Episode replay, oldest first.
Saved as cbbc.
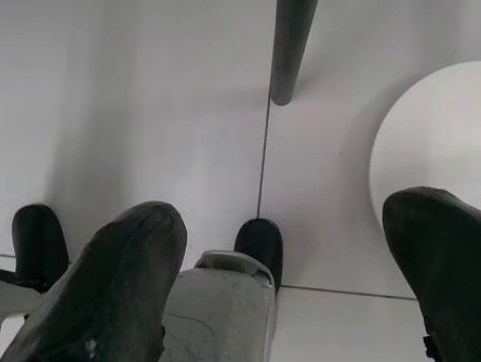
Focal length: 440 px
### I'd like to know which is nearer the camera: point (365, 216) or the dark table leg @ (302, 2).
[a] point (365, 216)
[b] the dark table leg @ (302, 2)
[b] the dark table leg @ (302, 2)

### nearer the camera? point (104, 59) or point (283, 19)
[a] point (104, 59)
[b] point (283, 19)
[b] point (283, 19)

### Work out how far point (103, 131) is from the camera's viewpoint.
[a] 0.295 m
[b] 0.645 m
[b] 0.645 m

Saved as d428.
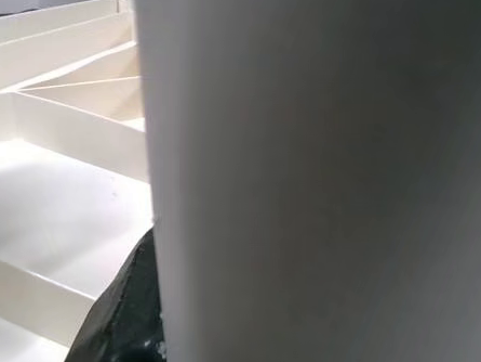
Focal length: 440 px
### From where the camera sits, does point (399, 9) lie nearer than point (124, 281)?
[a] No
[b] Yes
[b] Yes

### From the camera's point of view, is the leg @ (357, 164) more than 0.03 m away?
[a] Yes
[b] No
[a] Yes

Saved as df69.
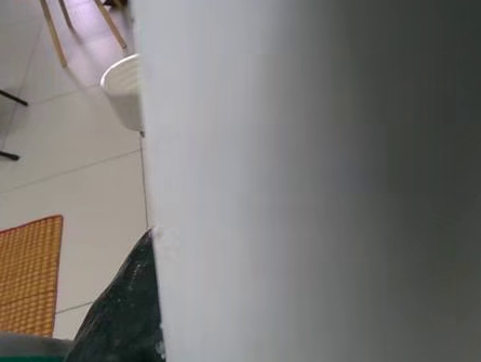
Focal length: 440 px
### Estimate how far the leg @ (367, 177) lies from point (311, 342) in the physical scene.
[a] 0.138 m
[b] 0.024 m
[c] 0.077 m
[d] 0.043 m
[b] 0.024 m

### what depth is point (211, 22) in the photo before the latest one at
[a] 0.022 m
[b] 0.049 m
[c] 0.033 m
[b] 0.049 m

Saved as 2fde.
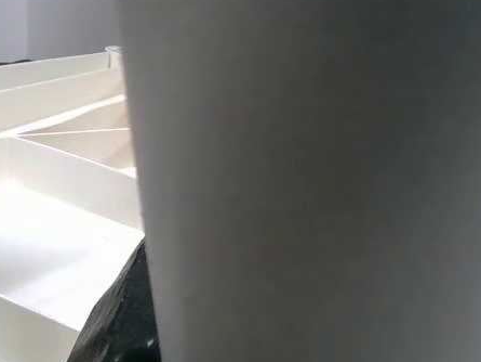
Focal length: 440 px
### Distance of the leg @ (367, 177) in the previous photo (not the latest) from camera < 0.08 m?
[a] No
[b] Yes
[b] Yes

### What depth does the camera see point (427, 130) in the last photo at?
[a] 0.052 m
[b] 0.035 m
[a] 0.052 m

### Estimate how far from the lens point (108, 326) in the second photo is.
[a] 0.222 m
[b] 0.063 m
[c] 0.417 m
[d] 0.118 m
[b] 0.063 m

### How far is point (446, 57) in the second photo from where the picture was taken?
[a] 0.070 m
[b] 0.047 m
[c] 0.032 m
[b] 0.047 m

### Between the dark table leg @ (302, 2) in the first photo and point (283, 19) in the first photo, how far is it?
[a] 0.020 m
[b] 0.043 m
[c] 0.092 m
[b] 0.043 m

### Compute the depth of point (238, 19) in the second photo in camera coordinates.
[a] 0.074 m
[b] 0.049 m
[b] 0.049 m

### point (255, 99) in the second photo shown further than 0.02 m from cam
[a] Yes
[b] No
[a] Yes

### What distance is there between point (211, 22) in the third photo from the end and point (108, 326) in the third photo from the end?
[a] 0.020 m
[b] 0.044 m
[b] 0.044 m

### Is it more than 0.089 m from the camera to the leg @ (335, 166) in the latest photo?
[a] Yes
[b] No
[b] No

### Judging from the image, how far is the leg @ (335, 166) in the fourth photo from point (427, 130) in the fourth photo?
0.012 m

